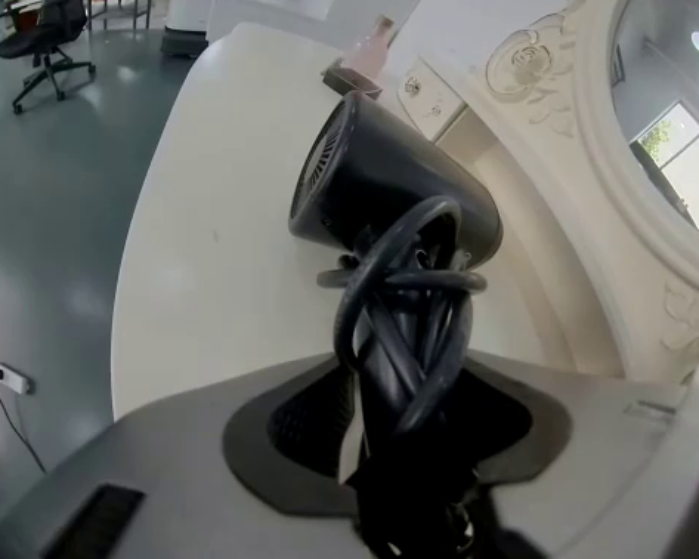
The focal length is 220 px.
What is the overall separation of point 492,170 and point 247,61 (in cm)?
38.5

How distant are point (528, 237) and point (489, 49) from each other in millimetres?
367

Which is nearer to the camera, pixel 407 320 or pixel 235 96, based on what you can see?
pixel 407 320

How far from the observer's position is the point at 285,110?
0.586ft

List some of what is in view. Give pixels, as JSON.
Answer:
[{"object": "black hair dryer", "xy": [387, 182]}]

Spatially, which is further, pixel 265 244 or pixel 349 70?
pixel 349 70

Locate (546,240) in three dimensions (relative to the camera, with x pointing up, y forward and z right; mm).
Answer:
(44, 227, 263)

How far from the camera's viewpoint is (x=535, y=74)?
0.561 ft

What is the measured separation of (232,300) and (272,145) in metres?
0.124

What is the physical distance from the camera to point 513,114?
229 mm

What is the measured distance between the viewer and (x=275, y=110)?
174 mm

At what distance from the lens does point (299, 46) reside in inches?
10.05

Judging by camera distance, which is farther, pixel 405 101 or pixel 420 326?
pixel 405 101

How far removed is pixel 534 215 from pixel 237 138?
35.9 centimetres

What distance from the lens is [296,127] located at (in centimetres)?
17.4

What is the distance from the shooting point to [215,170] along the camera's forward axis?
5.19 inches

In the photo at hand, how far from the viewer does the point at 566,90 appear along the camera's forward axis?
14.6 cm

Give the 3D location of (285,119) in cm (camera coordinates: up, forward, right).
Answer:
(14.4, 17.4, -6.4)
